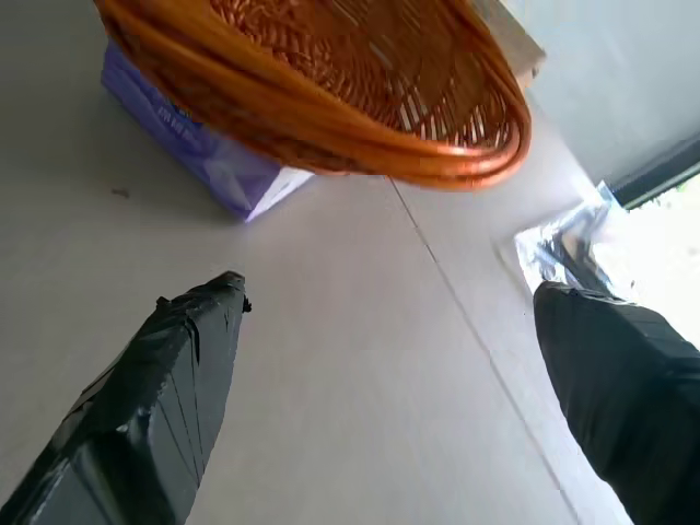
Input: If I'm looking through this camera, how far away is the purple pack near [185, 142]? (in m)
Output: 0.233
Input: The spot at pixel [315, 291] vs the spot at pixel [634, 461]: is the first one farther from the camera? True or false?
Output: True.
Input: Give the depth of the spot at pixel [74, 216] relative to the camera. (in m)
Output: 0.203
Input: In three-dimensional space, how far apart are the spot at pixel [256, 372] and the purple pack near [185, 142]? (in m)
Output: 0.128
